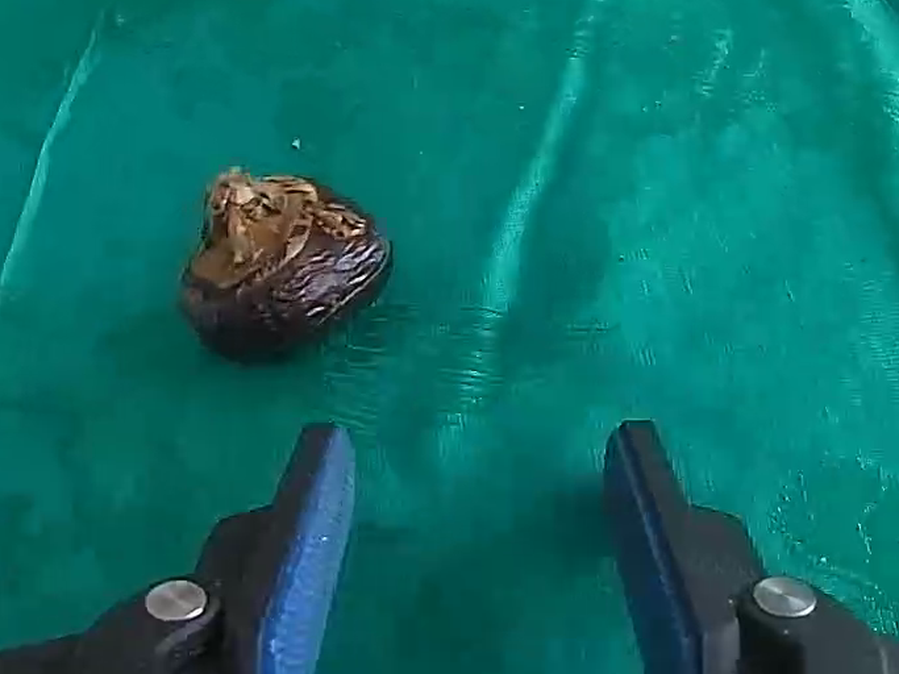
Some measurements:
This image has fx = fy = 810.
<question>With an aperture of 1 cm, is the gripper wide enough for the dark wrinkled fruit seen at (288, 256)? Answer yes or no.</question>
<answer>No.</answer>
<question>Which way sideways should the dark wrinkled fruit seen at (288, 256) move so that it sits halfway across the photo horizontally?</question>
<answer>Right.</answer>
